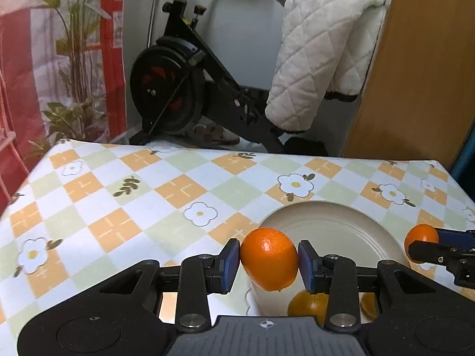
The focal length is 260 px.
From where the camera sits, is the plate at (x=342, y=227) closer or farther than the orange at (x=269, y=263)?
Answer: farther
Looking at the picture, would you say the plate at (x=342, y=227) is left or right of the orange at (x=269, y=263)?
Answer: right
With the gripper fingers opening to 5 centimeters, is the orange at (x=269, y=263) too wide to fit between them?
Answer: no
